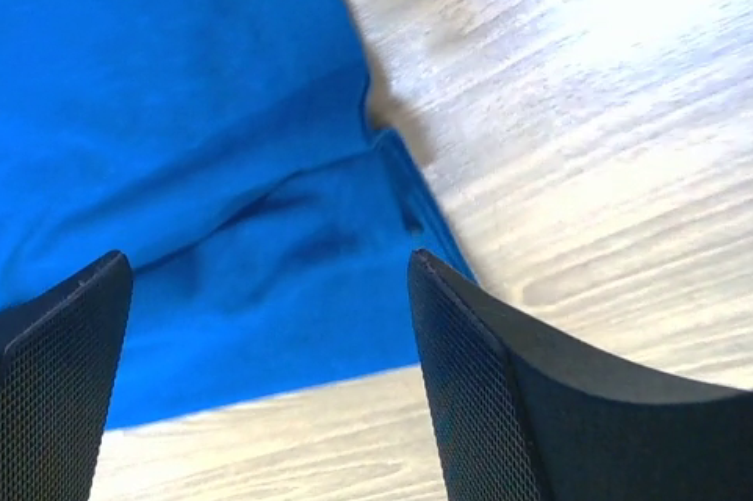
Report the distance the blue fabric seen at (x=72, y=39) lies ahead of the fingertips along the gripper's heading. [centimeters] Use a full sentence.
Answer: The blue fabric seen at (x=72, y=39) lies ahead of the gripper tips, along the gripper axis, by 9.4 cm.
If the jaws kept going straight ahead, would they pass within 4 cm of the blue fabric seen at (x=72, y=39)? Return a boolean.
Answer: false
